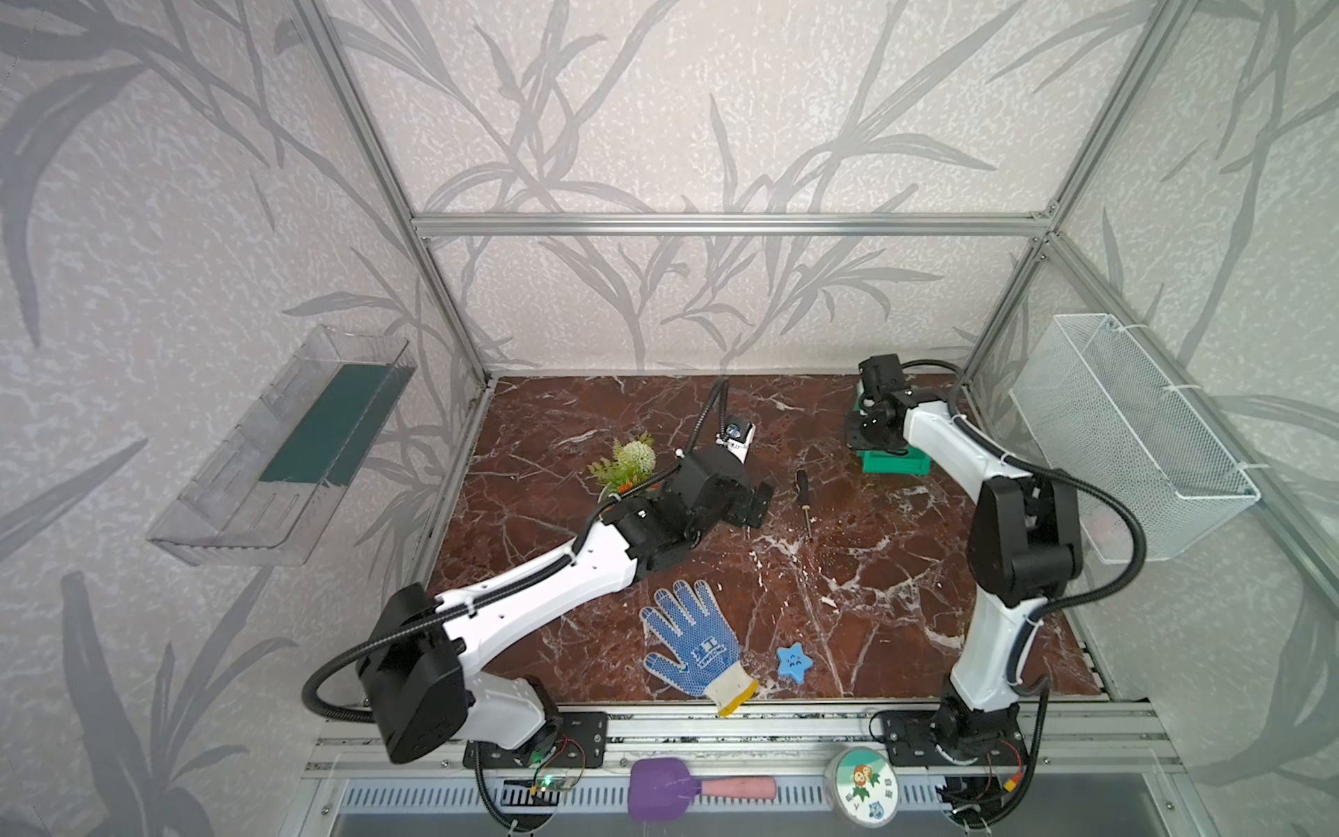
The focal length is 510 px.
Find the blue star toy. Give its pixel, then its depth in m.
(794, 662), 0.811 m
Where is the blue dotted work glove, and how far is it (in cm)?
(710, 666), 81.7 cm
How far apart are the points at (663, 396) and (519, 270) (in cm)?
40.7
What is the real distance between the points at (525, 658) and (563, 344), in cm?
68.3
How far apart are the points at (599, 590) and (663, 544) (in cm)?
7.9
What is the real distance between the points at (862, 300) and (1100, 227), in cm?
42.2
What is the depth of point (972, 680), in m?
0.631
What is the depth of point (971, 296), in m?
1.124
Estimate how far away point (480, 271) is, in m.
1.060
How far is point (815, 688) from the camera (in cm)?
80.2
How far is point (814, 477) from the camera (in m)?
1.057
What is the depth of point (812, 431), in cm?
113.4
